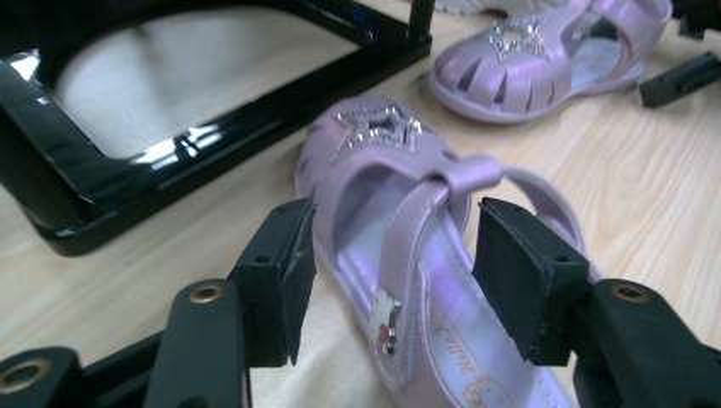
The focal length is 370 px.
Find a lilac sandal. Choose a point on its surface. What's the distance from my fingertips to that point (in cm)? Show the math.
Where the fingertips would meet: pixel (394, 225), depth ≈ 11.2 cm
Lilac sandal: pixel (534, 63), depth ≈ 20.7 cm
Ahead = object depth − fingertip depth = 20.7 − 11.2 = 9.5 cm
Right of the fingertips ≈ 8.9 cm
Down from the fingertips ≈ -8.6 cm
Distance = √(ahead² + right² + down²) = √(9.5² + 8.9² + (-8.6)²) = 15.6 cm
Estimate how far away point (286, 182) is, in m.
0.190
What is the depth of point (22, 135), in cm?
12.4
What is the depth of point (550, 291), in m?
0.068
